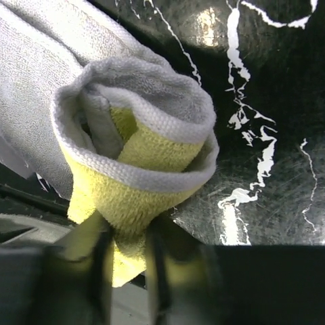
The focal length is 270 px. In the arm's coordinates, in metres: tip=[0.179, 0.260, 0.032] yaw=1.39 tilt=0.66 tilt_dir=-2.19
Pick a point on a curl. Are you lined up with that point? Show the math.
Curl: pixel (130, 233)
Spot straight below the gripper: (150, 179)
Gap right in the image ≈ 0.025 m, ignoring height (the point only appears left of the landing spot because of the viewpoint)
Gap up in the image ≈ 0.019 m, ignoring height (the point only appears below the landing spot because of the viewpoint)
Image right, in the arm's axes = (cos(yaw), sin(yaw)) = (cos(1.39), sin(1.39)) = (0.180, 0.984)
Image up, in the arm's axes = (-sin(yaw), cos(yaw)) = (-0.984, 0.180)
Move = gap right · image right + gap up · image up = 0.025 · (0.180, 0.984) + 0.019 · (-0.984, 0.180) = (-0.014, 0.028) m
New position = tip + move = (0.179, 0.260) + (-0.014, 0.028) = (0.165, 0.288) m
Distance to move = √((-0.014)² + 0.028²) = 0.031 m
Lined up (within 0.02 m)? 0.031 ≥ 0.02, so no
